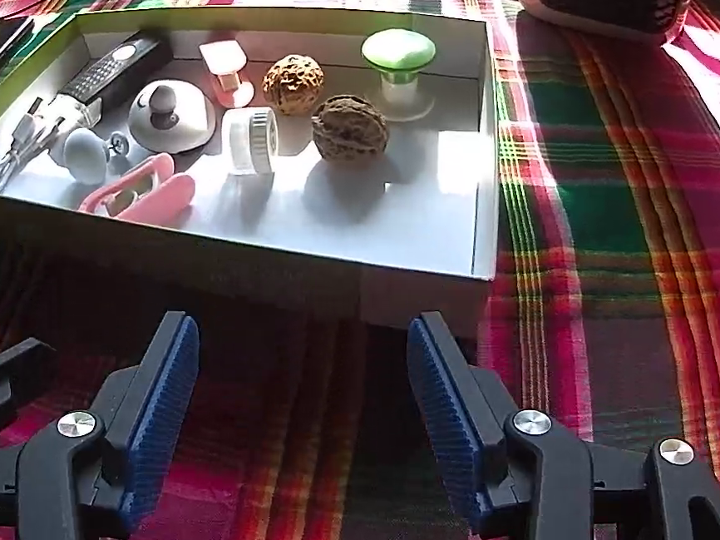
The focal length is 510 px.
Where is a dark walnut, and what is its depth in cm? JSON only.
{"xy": [350, 131], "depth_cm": 20.0}
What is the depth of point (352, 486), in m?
0.131
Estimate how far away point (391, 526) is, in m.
0.121
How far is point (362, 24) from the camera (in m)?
0.243
